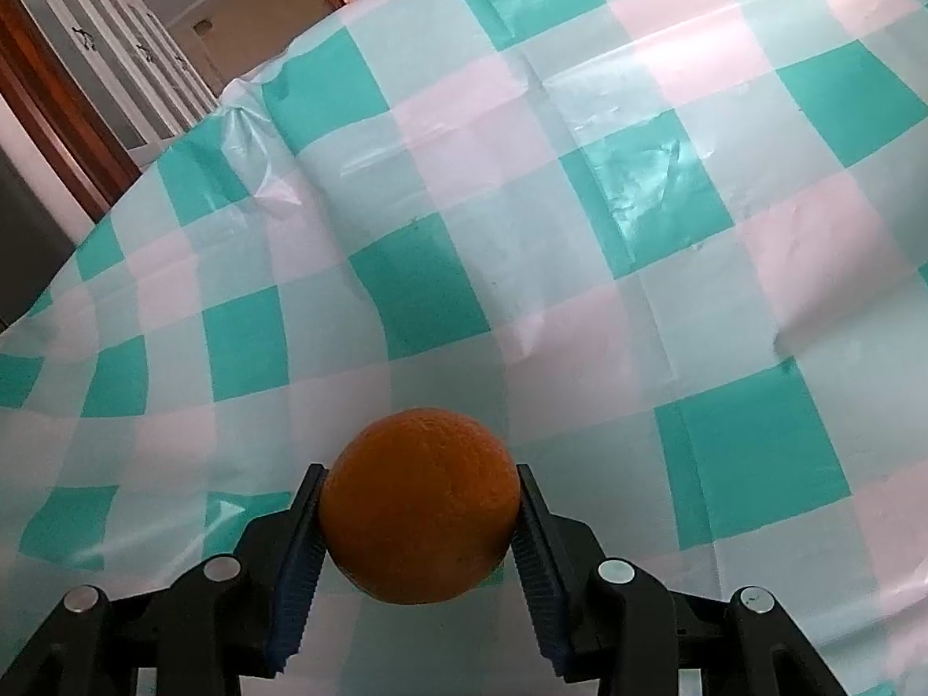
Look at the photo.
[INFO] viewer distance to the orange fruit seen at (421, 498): 9.3 cm
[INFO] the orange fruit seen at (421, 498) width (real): 4.1 cm
